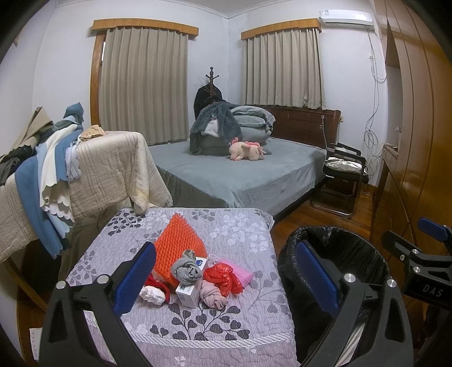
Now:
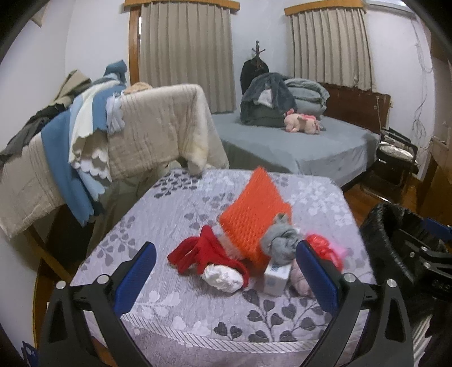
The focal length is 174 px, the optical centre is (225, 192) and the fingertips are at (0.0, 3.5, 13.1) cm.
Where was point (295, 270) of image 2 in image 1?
[202, 290]
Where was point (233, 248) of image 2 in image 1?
[157, 275]
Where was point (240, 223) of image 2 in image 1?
[159, 257]
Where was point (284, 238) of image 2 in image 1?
[185, 267]
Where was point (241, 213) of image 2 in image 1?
[159, 250]
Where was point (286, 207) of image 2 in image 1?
[197, 243]
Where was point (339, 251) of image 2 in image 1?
[244, 274]
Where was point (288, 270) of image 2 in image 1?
[191, 290]
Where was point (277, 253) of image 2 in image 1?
[180, 277]
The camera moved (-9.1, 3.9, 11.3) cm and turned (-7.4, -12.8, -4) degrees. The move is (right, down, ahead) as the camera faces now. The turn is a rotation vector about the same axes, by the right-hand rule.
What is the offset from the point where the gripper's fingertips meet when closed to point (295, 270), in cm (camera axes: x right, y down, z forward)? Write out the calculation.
In image 1: (202, 290)
Lens distortion: too large to triangulate
Depth by eye ≈ 22.2 cm
Right of the camera ≈ 10.3 cm
Down from the camera ≈ 11.6 cm
Offset = (right, down, depth) − fingertips = (10.3, 11.6, 22.2) − (0.0, 3.5, 13.1) = (10.3, 8.1, 9.1) cm
Is that point where the fingertips would close? no
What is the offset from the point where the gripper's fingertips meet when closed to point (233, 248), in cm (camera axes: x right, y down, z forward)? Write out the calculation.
In image 1: (157, 275)
Lens distortion: too large to triangulate
Depth by eye ≈ 25.3 cm
Right of the camera ≈ 1.2 cm
Down from the camera ≈ 8.6 cm
Offset = (right, down, depth) − fingertips = (1.2, 8.6, 25.3) − (0.0, 3.5, 13.1) = (1.2, 5.1, 12.2) cm
Is that point where the fingertips would close? no
